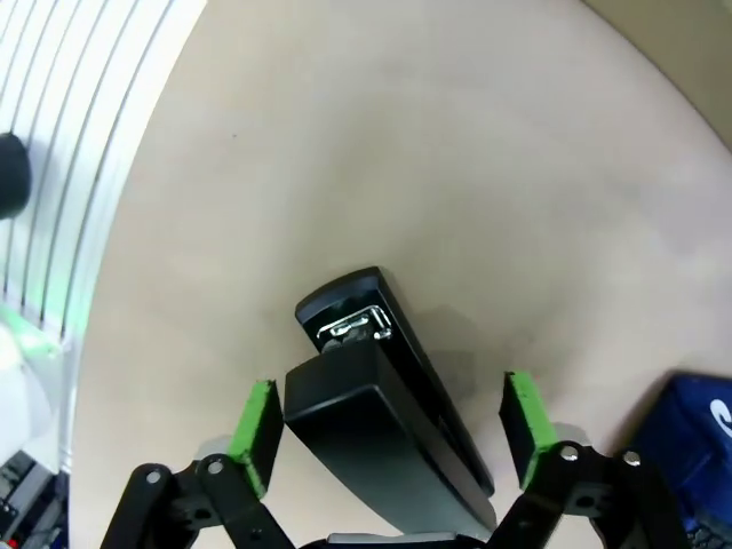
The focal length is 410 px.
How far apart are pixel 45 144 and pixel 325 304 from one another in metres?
0.316

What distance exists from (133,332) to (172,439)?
5.7 cm

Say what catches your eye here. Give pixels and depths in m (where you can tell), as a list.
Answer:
- table [343,137]: 0.123 m
- black stapler [378,342]

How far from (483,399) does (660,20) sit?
0.480ft

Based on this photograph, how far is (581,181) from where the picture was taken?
12.3 centimetres

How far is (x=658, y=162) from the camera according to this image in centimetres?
11.8

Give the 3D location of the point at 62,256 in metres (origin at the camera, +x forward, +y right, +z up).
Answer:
(0.299, -0.269, 0.024)

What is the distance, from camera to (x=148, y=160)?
0.418ft

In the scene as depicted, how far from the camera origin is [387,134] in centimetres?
12.2

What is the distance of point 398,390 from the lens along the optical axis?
0.104m

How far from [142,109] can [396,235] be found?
0.793ft

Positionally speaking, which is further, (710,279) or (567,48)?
(710,279)

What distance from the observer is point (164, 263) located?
14.0cm

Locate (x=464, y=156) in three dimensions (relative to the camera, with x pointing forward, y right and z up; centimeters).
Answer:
(12.3, 3.1, 4.0)

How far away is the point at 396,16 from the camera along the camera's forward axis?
0.108 metres

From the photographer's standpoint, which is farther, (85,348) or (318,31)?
(85,348)

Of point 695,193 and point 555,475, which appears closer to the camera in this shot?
point 555,475

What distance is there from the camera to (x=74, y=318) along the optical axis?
0.320 meters
